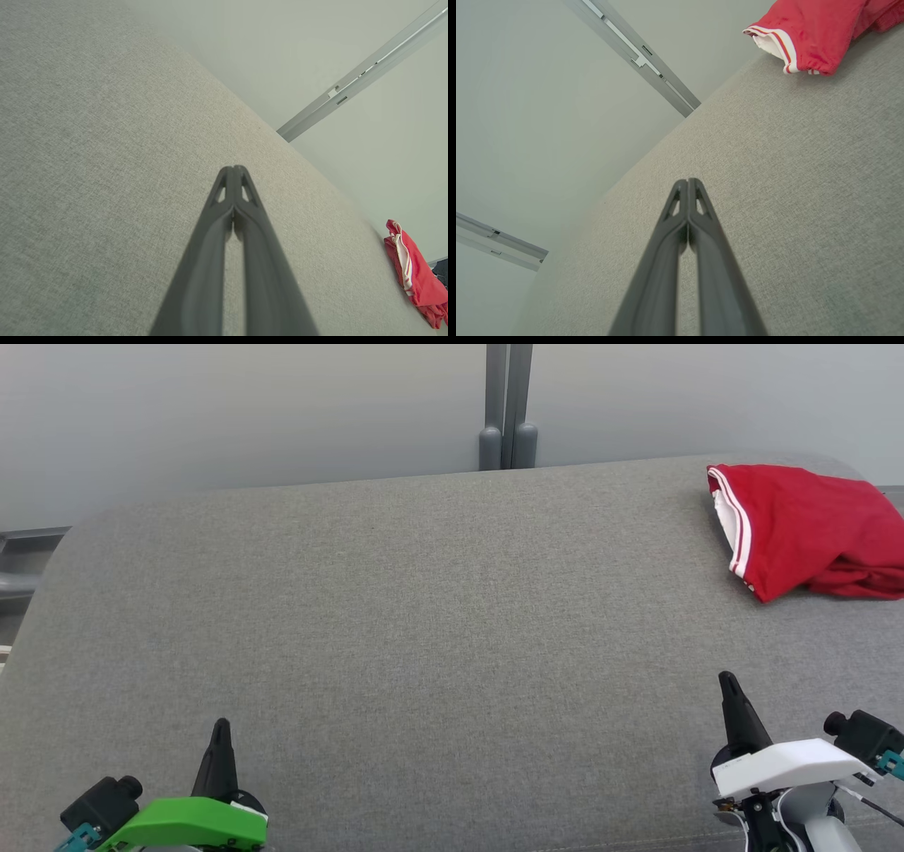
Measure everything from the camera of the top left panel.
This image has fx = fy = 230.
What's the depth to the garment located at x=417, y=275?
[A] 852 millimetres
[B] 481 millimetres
[B]
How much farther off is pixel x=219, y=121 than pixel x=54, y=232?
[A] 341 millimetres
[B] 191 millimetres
[B]
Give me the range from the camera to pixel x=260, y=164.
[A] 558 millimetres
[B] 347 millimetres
[B]
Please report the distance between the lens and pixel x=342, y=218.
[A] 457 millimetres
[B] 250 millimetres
[A]
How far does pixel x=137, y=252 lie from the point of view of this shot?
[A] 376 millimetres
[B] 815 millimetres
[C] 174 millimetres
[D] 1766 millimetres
[C]
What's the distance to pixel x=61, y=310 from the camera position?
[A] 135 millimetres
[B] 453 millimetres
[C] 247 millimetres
[A]
